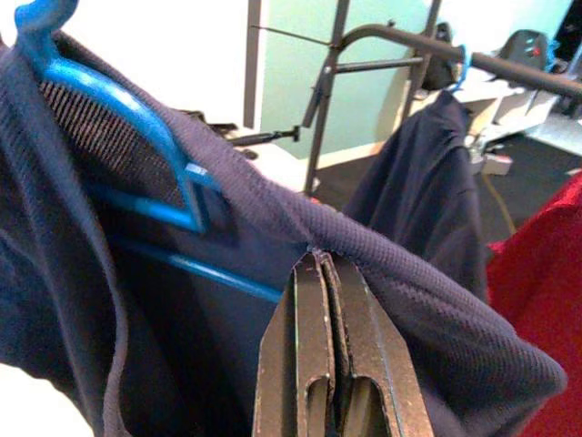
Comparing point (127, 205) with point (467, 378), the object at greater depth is point (127, 205).
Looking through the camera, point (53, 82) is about 11 centimeters away.
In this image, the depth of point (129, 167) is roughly 14 centimeters.
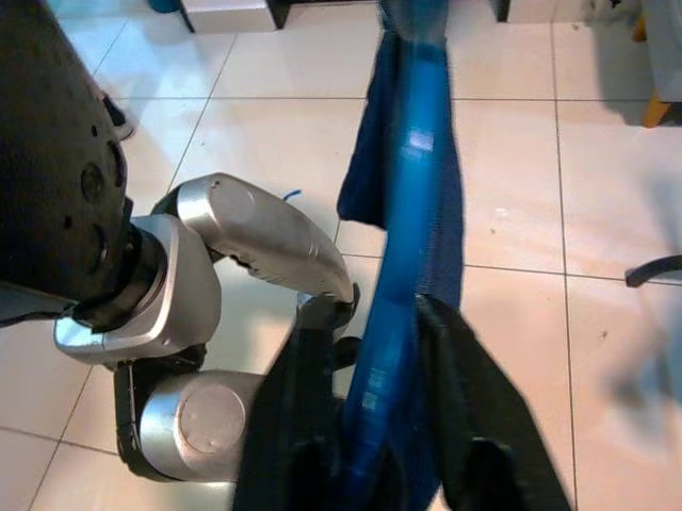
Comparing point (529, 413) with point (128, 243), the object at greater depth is point (128, 243).
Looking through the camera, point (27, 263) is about 17 centimeters away.
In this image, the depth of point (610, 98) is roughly 112 centimeters.
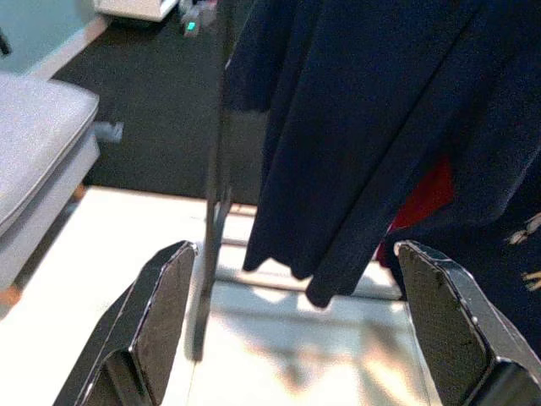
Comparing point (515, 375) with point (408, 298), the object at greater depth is point (408, 298).
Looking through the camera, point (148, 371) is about 7 centimeters away.
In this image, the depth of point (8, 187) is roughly 62 centimeters.
